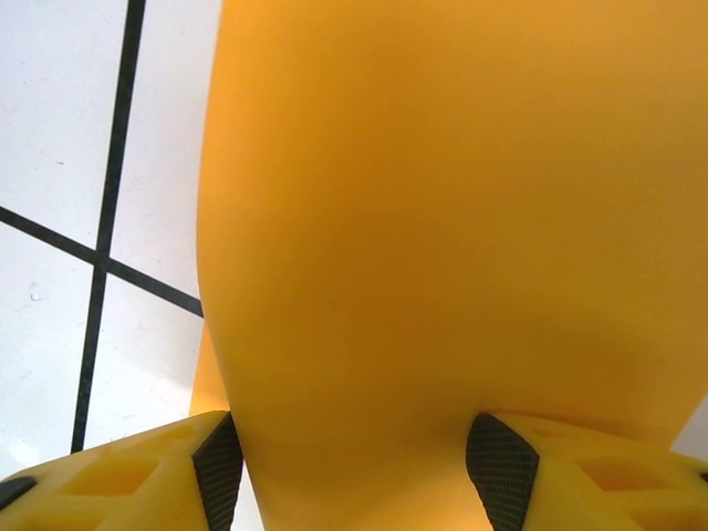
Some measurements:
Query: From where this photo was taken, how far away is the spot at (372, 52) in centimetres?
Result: roughly 7.2 cm
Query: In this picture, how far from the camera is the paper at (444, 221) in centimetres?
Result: roughly 7.7 cm
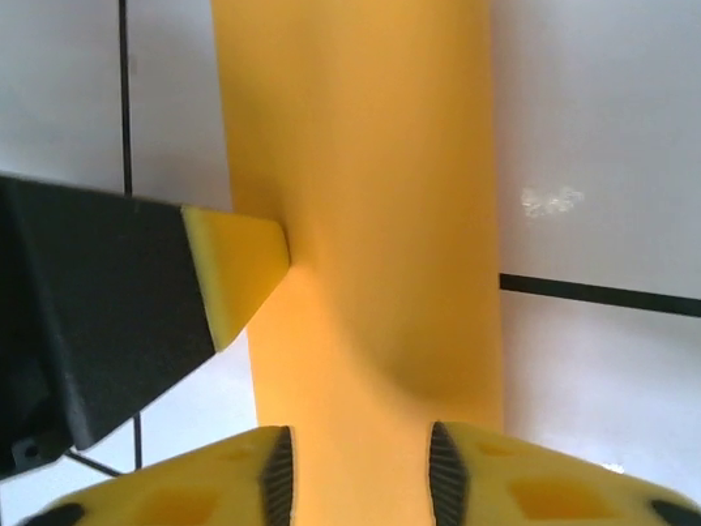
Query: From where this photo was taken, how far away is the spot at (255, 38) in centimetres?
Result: roughly 14.7 cm
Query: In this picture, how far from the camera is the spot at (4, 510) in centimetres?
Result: roughly 25.0 cm
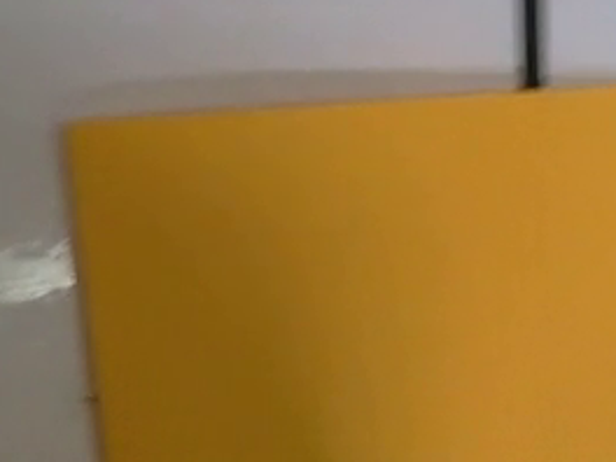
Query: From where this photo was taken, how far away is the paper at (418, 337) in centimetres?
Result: roughly 10.2 cm
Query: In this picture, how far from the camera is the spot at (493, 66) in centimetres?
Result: roughly 10.6 cm
